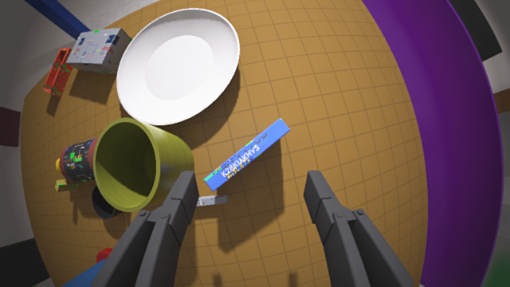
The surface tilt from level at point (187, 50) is 0°.
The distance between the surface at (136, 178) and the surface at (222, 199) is 0.12 m.
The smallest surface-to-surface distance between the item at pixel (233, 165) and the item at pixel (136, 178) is 0.03 m.
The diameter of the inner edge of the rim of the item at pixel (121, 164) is 0.08 m.
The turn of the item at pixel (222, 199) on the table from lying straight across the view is 9°.
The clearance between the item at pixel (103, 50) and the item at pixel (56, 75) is 0.04 m.
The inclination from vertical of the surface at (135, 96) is 59°.
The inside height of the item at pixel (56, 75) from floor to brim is 0.03 m.
